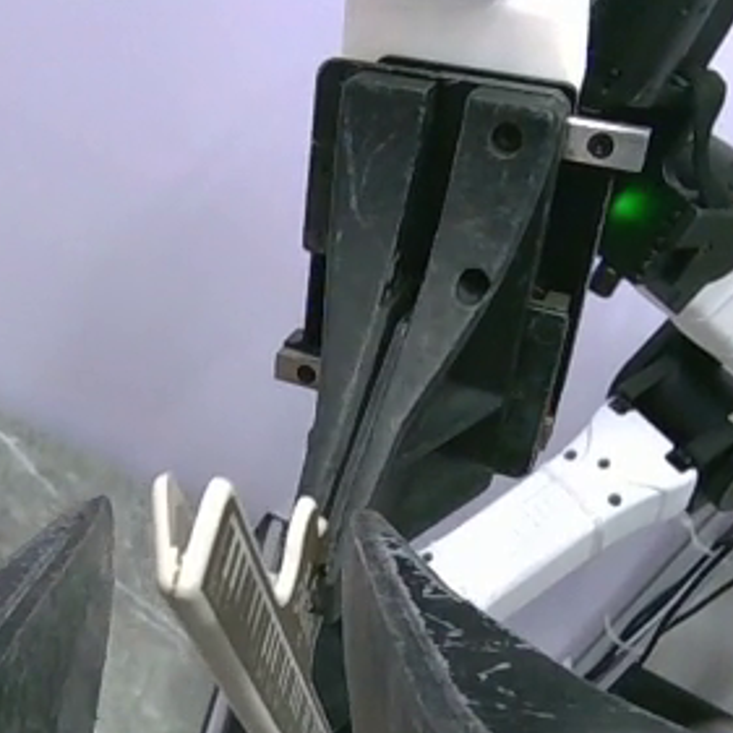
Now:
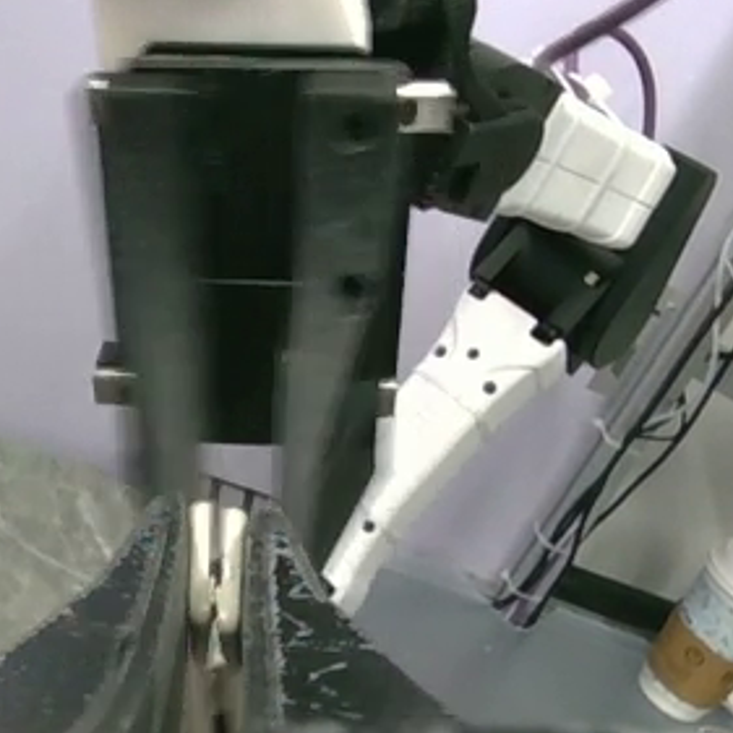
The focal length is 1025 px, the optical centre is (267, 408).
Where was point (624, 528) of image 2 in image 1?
[694, 634]
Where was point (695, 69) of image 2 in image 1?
out of view
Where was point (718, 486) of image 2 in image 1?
out of view
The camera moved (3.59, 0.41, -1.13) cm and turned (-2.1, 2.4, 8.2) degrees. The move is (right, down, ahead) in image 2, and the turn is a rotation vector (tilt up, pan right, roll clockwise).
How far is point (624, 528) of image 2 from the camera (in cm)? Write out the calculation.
Same point in image 1: (694, 634)
Lens distortion: small
Corrected for the turn = (694, 634) rotated by (2.1, -2.4, -8.2) degrees = (666, 533)
Shift in x = 666 − 624 = 42 px
Pixels from centre = 666 − 267 = 399 px
Depth = (focal length × move right − pixels from centre × move ahead) ÷ shift = (1025 × 3.59 − 399 × (-1.13)) ÷ 42 = (3679.75 − (-450.87)) ÷ 42 = 4130.62 ÷ 42 = 98.3 cm
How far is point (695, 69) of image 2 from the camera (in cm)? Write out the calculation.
Same point in image 1: out of view, so can't triangulate
Depth by eye ≈ 71.8 cm
